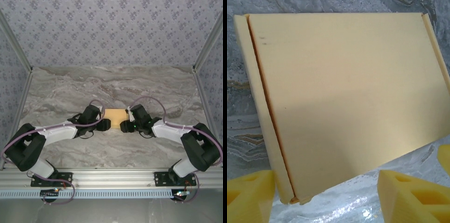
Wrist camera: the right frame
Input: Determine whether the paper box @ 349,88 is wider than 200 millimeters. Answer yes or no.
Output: no
